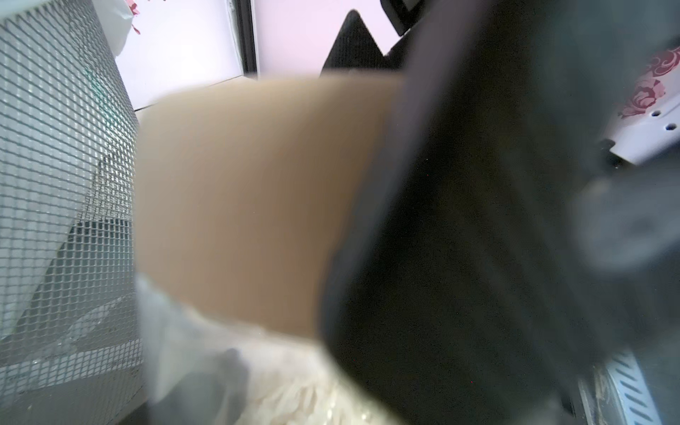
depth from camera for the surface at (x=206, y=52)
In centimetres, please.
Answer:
63.0 centimetres
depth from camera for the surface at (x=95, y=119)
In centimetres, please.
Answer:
11.6 centimetres
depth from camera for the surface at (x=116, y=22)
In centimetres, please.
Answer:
12.6 centimetres
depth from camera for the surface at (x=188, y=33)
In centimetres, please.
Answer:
57.5 centimetres
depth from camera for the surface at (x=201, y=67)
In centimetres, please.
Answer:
63.0 centimetres
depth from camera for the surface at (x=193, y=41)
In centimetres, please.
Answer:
59.1 centimetres
